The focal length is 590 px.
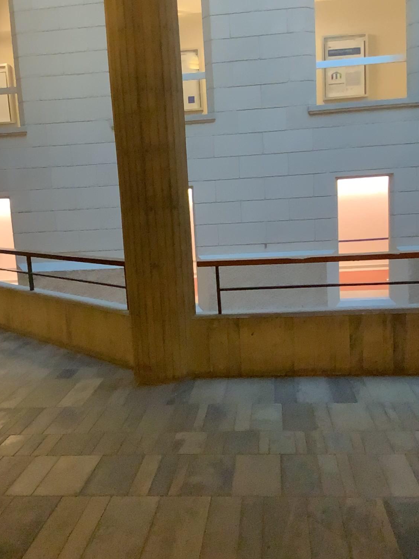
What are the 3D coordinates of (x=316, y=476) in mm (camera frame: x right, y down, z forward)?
(549, 1009, 3046)

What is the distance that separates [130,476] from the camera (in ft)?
10.3

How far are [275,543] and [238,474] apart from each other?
2.03 ft

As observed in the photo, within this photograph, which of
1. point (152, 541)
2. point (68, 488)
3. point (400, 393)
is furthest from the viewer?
point (400, 393)

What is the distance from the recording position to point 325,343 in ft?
15.2

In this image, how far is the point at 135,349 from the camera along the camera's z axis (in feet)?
15.5

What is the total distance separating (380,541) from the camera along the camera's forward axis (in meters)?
2.49

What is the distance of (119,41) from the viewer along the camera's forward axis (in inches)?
167

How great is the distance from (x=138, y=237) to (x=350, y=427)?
2047mm

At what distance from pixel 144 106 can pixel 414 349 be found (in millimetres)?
2736

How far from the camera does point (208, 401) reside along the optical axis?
421 centimetres

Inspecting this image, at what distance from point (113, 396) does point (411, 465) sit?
2.21 metres

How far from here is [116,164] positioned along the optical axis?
4.42 metres

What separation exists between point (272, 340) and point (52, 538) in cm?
244

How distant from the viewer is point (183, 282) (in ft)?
15.1

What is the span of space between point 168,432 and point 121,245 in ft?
5.08

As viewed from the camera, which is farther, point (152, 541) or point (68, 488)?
point (68, 488)

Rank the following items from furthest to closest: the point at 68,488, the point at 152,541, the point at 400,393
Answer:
the point at 400,393, the point at 68,488, the point at 152,541

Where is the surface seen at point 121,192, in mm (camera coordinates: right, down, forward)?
(-655, -648, 4408)

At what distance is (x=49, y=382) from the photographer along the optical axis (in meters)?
4.77

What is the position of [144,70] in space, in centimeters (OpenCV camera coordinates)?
(-48, -153, 430)
